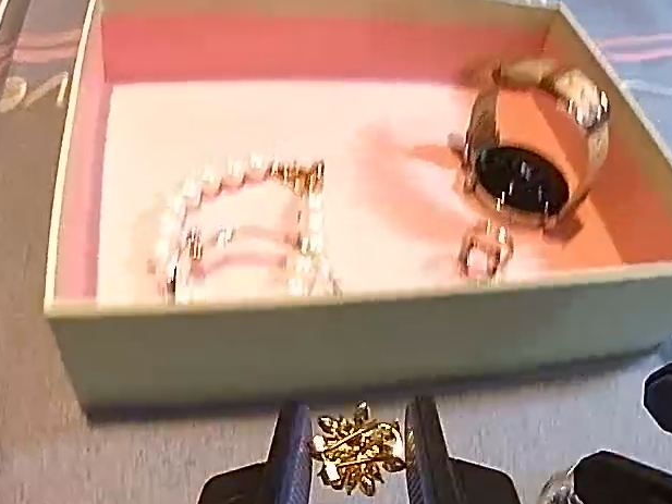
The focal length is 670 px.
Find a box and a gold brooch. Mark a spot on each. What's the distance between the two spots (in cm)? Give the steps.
Box: pixel (363, 352), depth ≈ 17.4 cm
Gold brooch: pixel (357, 450), depth ≈ 12.9 cm
Difference in the image plane ≈ 1.3 cm
Depth difference = 17.4 - 12.9 = 4.5 cm
Total distance = √(difference in the image plane² + depth difference²) = √(1.3² + 4.5²) = 4.7 cm
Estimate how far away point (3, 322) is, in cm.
18.6
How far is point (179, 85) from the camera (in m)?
0.266
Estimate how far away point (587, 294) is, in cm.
17.8
